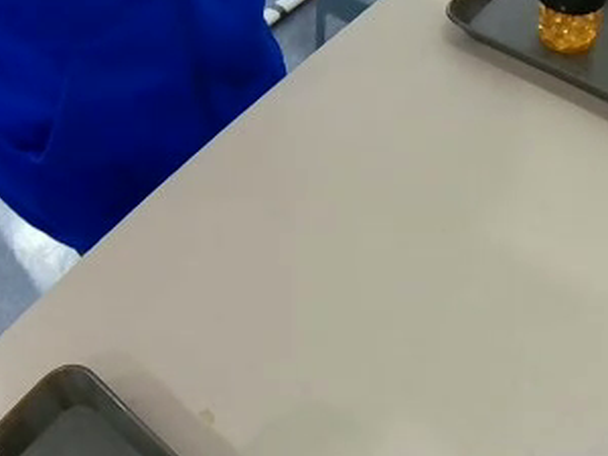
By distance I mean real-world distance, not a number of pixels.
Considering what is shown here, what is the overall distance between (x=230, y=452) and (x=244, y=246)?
17.2 centimetres

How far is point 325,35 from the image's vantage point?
1.815 meters

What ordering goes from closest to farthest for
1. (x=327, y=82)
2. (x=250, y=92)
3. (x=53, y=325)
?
(x=53, y=325)
(x=327, y=82)
(x=250, y=92)

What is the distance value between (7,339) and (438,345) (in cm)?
35.1

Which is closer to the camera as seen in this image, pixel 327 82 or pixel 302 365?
pixel 302 365

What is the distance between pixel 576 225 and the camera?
1.835ft

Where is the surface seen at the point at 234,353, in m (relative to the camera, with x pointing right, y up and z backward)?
(-0.053, -0.093, -0.540)

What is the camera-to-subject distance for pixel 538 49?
0.674 meters

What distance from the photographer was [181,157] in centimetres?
78.2

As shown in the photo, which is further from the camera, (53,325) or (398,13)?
(398,13)

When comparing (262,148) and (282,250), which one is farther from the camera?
(262,148)

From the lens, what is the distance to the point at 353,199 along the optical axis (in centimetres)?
60.5

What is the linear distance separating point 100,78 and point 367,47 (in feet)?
0.850

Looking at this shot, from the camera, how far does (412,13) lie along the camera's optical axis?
0.727m

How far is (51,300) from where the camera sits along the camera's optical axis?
592mm

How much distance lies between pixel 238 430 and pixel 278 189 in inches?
8.37

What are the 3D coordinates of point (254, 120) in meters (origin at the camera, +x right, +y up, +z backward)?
(-0.046, 0.099, -0.672)

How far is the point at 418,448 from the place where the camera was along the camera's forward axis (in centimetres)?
47.9

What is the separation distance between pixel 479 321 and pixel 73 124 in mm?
421

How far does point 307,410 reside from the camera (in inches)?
19.98

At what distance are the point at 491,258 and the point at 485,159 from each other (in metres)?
0.100

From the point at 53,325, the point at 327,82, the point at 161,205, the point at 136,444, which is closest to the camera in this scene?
the point at 136,444

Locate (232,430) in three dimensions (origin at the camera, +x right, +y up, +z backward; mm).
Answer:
(-52, -143, -507)
